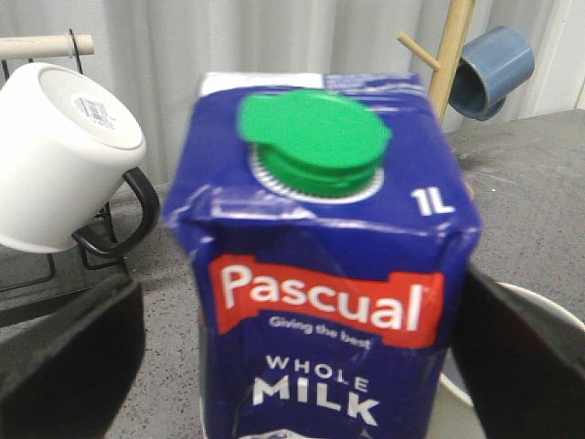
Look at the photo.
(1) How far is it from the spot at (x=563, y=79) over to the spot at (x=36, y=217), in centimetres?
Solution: About 88.4 centimetres.
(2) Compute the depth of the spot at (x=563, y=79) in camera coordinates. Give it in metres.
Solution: About 0.830 metres.
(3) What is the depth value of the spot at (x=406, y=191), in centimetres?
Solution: About 8.8 centimetres.
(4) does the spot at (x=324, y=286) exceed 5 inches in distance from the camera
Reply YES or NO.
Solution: NO.
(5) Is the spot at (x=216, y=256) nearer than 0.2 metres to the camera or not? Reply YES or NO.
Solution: YES.
